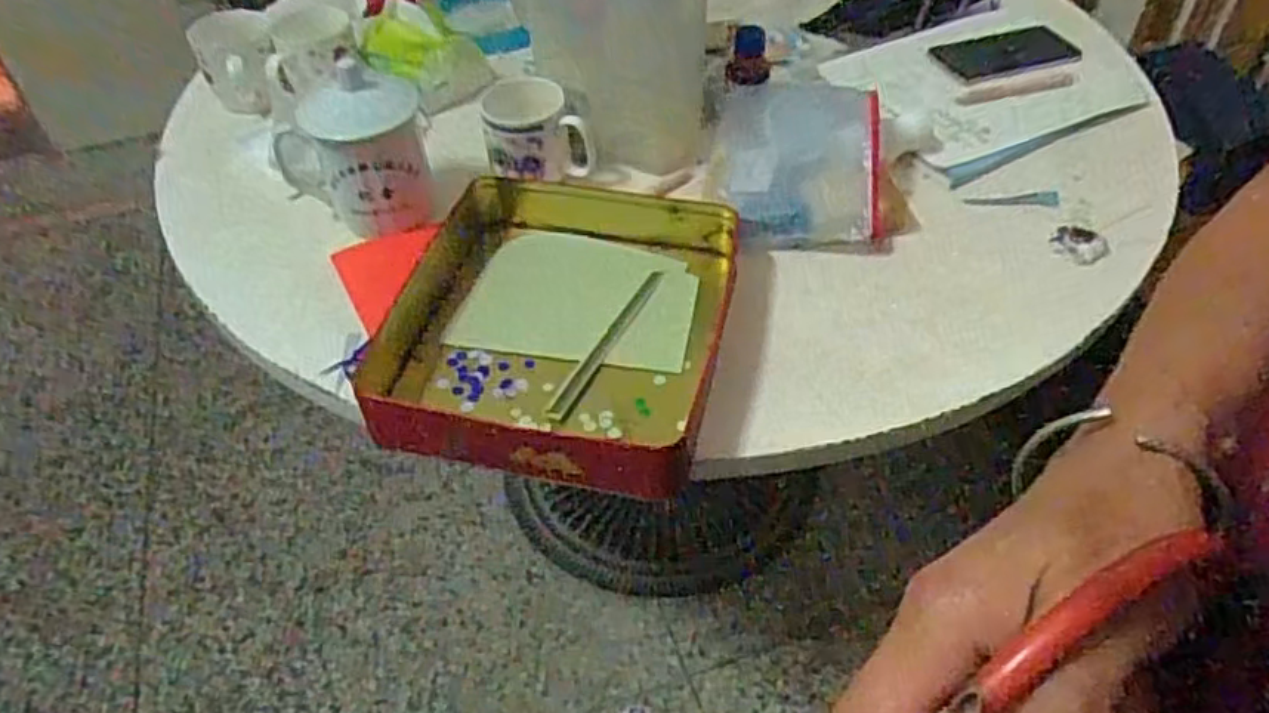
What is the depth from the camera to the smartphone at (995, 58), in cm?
101.8
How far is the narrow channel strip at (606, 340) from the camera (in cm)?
70.1
